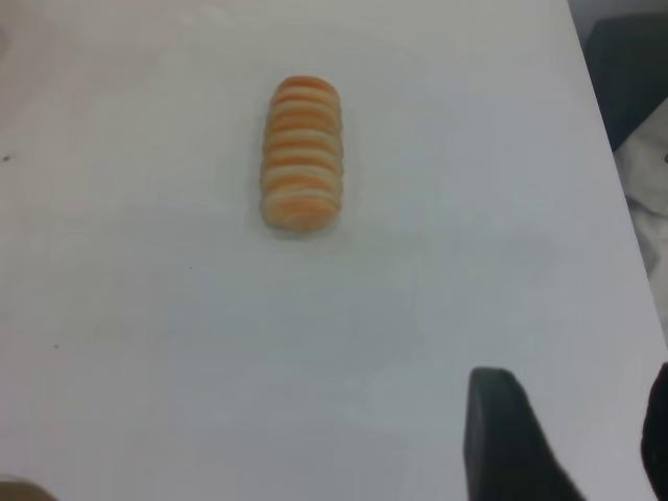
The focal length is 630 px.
the depth at the surface at column 573, row 414?
About 0.443 m.
How far into the scene is the surface at column 200, row 375, counting from the camera?
0.429 m.
Could you tell me how far apart the surface at column 550, row 312 and the surface at column 368, row 351 really are?
Close to 0.144 m.
